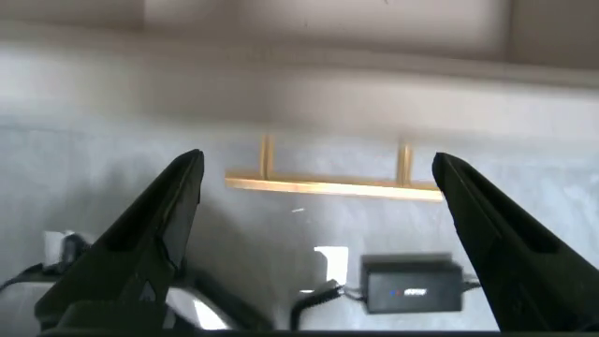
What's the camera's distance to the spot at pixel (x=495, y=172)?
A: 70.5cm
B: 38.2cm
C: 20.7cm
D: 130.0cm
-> A: 70.5cm
